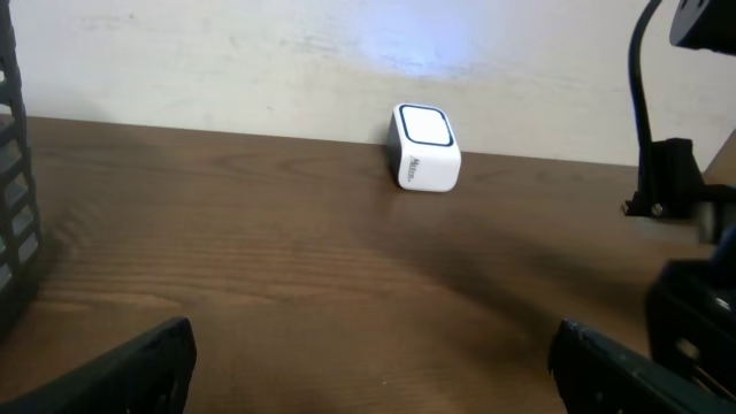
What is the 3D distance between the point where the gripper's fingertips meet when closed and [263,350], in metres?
0.21

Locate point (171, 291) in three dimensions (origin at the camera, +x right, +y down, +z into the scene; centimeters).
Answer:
(-16.3, 6.8, 30.4)

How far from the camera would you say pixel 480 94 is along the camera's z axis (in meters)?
0.63

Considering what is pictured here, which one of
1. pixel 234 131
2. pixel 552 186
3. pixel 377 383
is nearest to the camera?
pixel 377 383

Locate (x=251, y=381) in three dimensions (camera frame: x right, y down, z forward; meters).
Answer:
(-0.082, 0.119, 0.254)

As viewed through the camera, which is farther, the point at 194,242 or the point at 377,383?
the point at 194,242

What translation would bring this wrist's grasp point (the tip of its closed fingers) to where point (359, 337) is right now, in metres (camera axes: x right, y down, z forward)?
(-0.009, 0.071, 0.206)

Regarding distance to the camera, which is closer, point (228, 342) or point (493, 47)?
point (228, 342)

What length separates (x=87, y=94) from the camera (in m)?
0.50

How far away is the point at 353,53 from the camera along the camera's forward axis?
0.55 meters

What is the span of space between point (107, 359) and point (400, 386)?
0.24 metres

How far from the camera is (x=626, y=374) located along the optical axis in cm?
6.7

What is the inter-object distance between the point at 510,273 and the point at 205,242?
12.66 inches

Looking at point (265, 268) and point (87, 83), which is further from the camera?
point (87, 83)

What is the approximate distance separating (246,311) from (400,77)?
1.416ft

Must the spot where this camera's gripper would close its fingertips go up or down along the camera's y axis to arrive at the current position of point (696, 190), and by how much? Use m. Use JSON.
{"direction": "up", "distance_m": 0.042}

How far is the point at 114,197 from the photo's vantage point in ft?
1.29

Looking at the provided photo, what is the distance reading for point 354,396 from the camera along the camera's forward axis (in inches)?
10.21

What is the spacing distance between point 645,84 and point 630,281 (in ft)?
1.50

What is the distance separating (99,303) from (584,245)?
53.5cm

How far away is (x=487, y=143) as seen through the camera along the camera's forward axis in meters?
0.69

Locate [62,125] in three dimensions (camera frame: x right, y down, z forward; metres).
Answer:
(-0.414, -0.110, 0.496)

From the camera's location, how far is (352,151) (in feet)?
1.98

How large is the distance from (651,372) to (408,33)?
1.858 ft

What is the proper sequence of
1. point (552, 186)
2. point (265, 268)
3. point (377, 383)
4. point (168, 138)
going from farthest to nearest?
point (552, 186) → point (168, 138) → point (265, 268) → point (377, 383)

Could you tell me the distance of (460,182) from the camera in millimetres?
585

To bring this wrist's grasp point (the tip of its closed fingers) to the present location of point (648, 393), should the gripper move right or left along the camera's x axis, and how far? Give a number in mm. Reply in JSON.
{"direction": "right", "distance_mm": 47}
